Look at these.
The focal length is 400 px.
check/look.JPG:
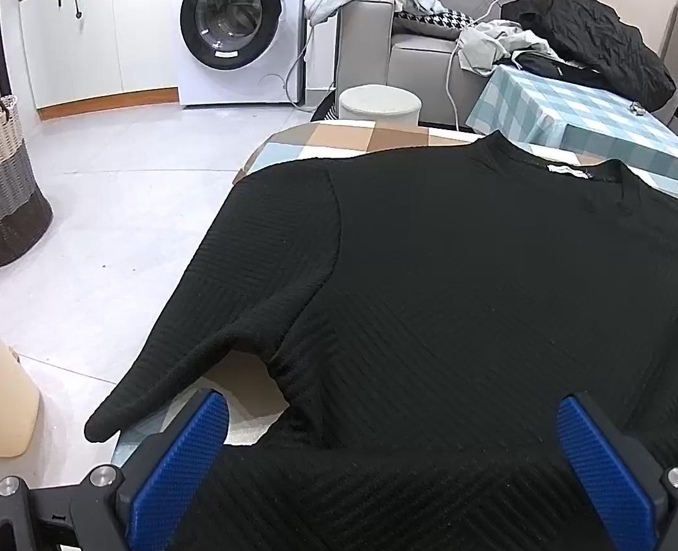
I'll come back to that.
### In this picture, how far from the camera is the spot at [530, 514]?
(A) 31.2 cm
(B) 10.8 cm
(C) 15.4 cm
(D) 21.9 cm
(C) 15.4 cm

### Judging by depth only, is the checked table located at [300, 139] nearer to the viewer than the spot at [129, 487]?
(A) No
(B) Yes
(A) No

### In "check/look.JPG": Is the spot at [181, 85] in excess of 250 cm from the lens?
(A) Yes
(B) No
(B) No

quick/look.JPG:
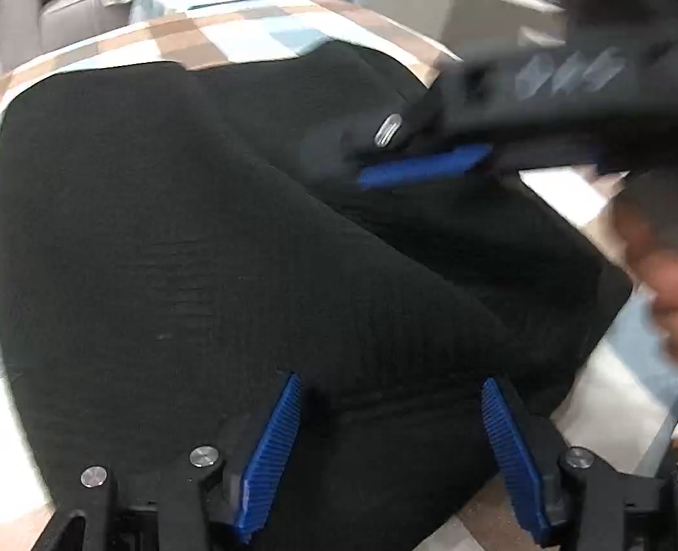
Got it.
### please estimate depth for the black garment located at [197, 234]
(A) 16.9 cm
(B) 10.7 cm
(A) 16.9 cm

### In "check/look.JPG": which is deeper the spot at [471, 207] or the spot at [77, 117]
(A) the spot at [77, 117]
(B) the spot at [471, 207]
(A) the spot at [77, 117]

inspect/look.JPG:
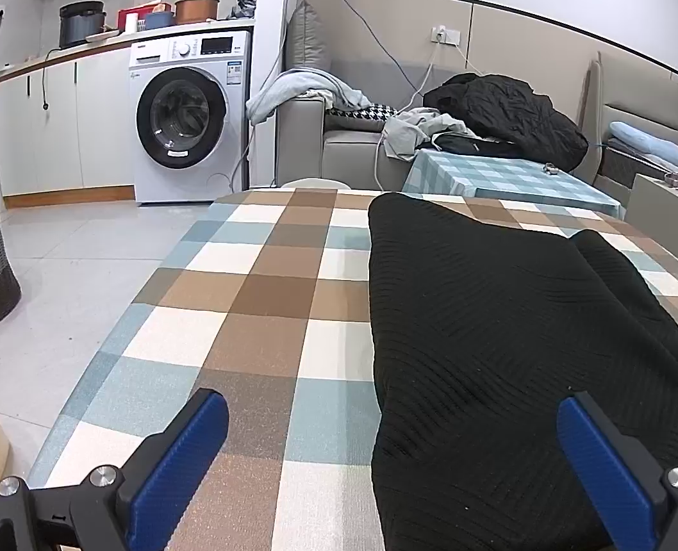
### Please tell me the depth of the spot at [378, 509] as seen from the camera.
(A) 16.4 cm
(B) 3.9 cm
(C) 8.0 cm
(A) 16.4 cm

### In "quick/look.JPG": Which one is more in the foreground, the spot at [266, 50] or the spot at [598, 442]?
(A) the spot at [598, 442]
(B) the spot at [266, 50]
(A) the spot at [598, 442]

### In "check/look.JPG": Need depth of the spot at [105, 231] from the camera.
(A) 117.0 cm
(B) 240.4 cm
(A) 117.0 cm

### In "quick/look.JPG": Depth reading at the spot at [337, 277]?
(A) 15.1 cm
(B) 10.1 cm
(A) 15.1 cm

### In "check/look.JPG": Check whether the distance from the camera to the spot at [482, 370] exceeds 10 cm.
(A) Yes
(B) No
(A) Yes

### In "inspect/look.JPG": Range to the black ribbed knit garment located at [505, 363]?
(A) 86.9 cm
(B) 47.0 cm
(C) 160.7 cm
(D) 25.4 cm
(D) 25.4 cm

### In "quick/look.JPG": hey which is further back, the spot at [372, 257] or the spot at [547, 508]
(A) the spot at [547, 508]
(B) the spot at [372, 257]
(B) the spot at [372, 257]

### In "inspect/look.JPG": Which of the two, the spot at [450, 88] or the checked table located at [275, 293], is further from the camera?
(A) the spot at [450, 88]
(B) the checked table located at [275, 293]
(A) the spot at [450, 88]

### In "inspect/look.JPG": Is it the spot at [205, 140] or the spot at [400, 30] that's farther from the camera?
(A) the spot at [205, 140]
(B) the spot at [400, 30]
(B) the spot at [400, 30]

